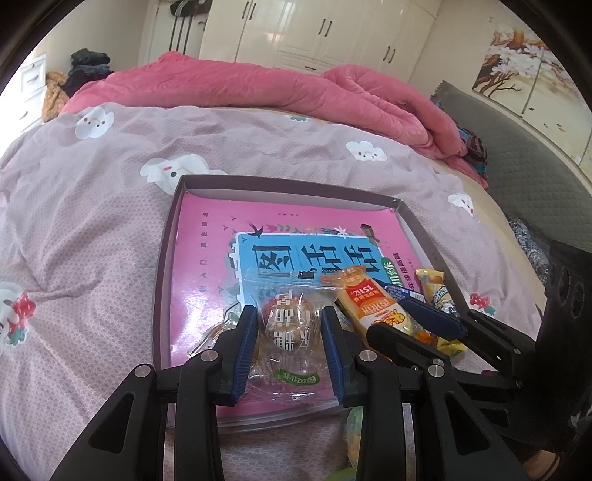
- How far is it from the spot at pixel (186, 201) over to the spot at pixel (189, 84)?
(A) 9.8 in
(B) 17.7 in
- (B)
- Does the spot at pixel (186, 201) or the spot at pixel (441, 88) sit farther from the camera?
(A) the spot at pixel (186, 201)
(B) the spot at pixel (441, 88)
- (B)
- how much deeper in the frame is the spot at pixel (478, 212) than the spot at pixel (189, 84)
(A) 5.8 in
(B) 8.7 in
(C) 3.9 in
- (A)
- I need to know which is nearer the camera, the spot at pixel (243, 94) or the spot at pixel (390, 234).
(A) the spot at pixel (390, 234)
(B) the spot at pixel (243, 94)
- (A)
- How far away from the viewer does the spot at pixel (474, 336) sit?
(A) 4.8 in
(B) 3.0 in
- (A)
